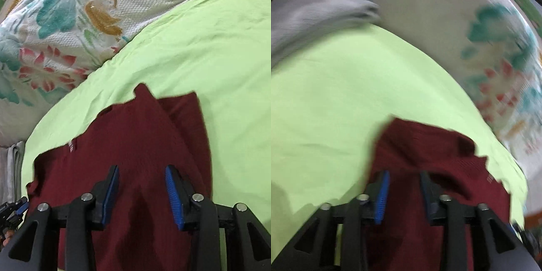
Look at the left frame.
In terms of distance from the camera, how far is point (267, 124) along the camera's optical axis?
9.6cm

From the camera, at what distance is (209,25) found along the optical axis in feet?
0.620

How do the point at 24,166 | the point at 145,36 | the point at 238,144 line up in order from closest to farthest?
the point at 238,144 < the point at 145,36 < the point at 24,166

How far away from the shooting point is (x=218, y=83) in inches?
5.74

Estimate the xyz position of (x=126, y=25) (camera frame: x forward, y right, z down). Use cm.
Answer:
(32.5, -2.7, -29.4)

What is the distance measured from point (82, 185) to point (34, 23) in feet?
1.475

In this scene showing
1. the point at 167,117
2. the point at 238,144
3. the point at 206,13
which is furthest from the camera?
the point at 206,13

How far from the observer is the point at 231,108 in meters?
0.127

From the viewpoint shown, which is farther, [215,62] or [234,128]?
[215,62]

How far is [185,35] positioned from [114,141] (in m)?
0.220

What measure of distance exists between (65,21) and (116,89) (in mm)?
281

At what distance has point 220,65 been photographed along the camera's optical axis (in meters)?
0.151

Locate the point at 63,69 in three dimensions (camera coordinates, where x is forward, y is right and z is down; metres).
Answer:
(0.380, -0.215, -0.193)

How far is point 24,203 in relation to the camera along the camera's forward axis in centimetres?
30.5

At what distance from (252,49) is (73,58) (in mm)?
421

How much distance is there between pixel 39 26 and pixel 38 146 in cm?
39.5

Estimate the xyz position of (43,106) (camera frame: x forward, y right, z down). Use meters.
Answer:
(0.470, -0.340, -0.103)

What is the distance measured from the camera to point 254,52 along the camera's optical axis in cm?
12.4

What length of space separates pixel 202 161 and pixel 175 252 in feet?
0.281

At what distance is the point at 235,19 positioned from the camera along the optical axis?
160 millimetres

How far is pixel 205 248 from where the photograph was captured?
0.044 metres

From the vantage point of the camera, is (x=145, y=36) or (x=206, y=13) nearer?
(x=206, y=13)
